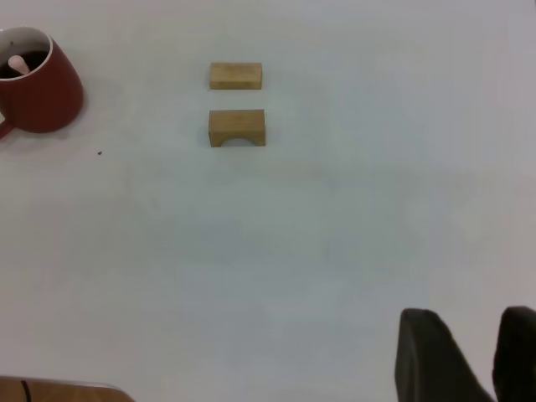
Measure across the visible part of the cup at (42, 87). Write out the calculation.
True size ~ 11.1 cm
Endpoints: (42, 32), (42, 132)
Size in the image = 132 - 32 = 100 px
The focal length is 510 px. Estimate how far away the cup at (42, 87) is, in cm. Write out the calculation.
Depth = focal length * true size / size in the image = 510 * 11.1 / 100 = 56.6 cm
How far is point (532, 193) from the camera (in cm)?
55.7
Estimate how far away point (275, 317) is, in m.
0.49
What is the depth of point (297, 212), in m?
0.55
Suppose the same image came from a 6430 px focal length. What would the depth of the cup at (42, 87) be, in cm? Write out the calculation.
Depth = focal length * true size / size in the image = 6430 * 11.1 / 100 = 713.7 cm
